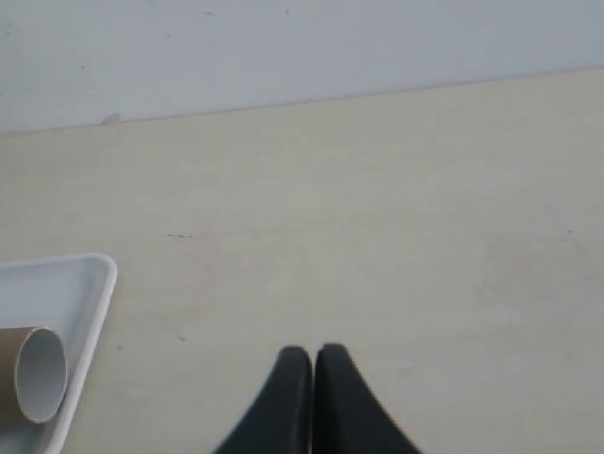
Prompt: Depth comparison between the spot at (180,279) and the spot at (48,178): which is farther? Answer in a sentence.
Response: The spot at (48,178) is more distant.

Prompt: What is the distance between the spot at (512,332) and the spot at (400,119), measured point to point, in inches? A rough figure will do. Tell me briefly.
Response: Looks like 12 inches.

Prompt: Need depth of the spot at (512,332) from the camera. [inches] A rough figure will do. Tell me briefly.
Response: 14 inches or so.

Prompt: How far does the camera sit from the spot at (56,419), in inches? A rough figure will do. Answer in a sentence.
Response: It's roughly 13 inches from the lens.

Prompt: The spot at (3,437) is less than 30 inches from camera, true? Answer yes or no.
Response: yes

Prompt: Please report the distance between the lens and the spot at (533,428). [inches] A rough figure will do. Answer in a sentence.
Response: The spot at (533,428) sits about 12 inches away.

